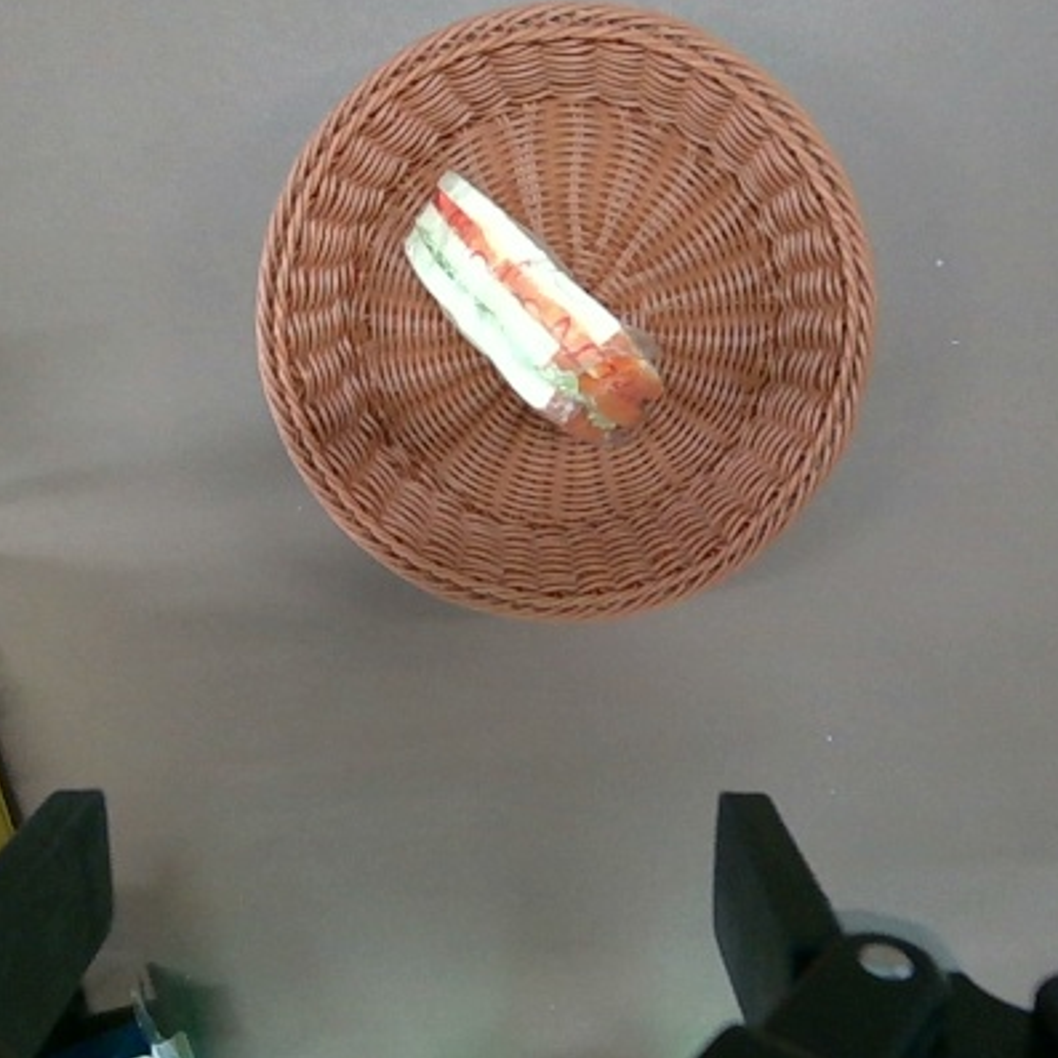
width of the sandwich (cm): 4.9
